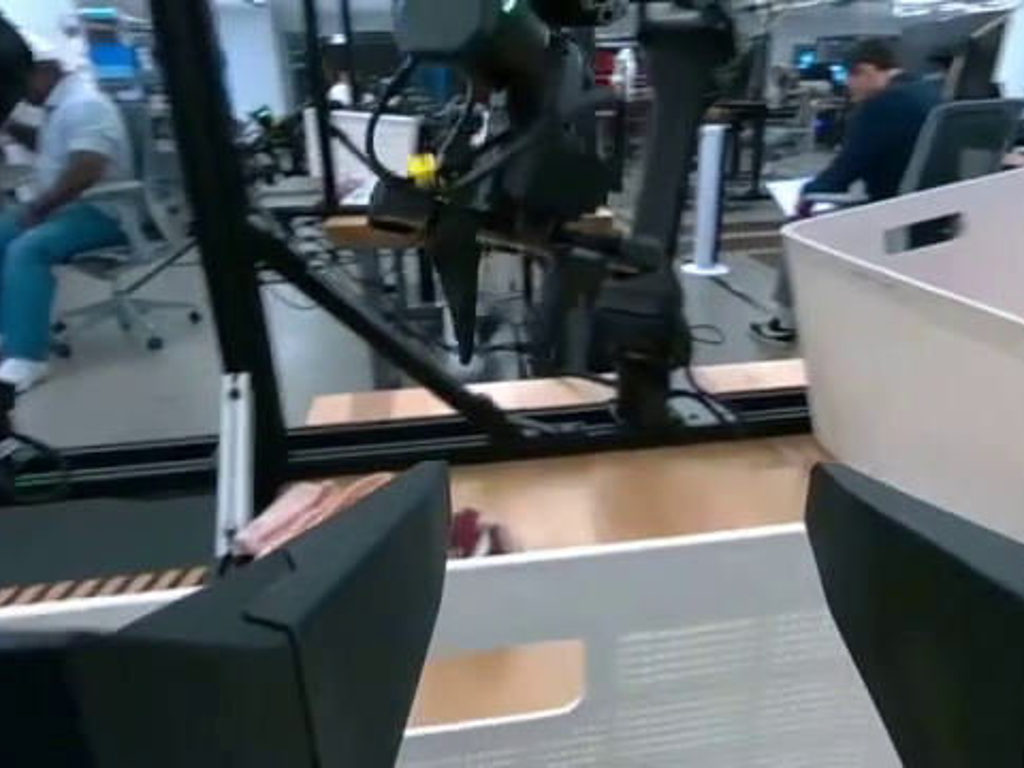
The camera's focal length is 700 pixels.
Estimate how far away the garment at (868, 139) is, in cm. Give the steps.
Physical size ≈ 27.7 cm
Opposite edges: (848, 126), (907, 164)
Size in the image = √((907 − 848)² + (164 − 126)²) = 70 px
Depth = focal length × physical size / size in the image = 700 × 27.7 / 70 = 277.0 cm
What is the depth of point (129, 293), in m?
3.463
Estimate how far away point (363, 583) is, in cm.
7.5
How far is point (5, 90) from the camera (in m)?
0.588
